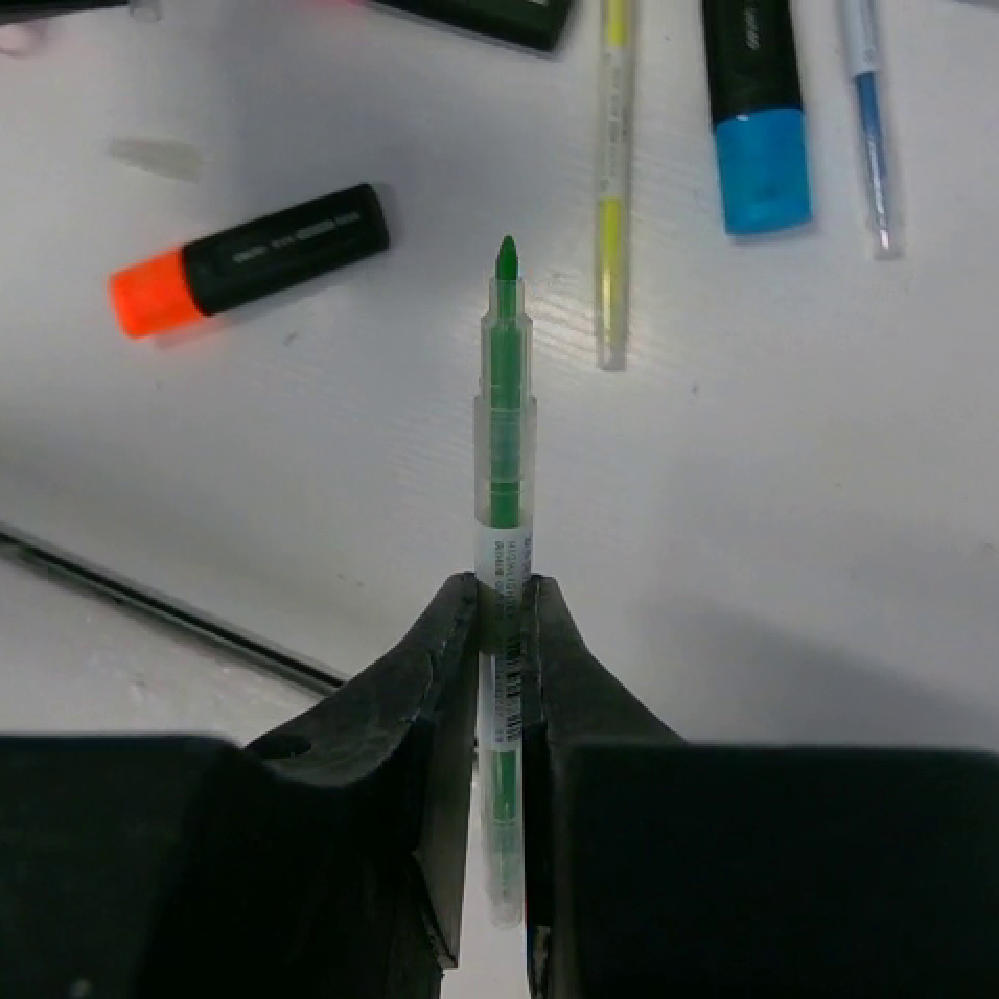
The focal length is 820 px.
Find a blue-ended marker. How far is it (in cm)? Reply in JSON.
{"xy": [751, 32], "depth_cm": 24.1}
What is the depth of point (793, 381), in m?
0.257
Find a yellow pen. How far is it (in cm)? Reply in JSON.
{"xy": [615, 57], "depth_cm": 26.0}
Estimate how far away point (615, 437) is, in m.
0.271
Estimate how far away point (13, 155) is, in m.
0.320
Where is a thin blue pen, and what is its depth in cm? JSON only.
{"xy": [876, 136], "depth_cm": 24.4}
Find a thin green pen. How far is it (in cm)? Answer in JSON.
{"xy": [504, 404], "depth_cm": 13.0}
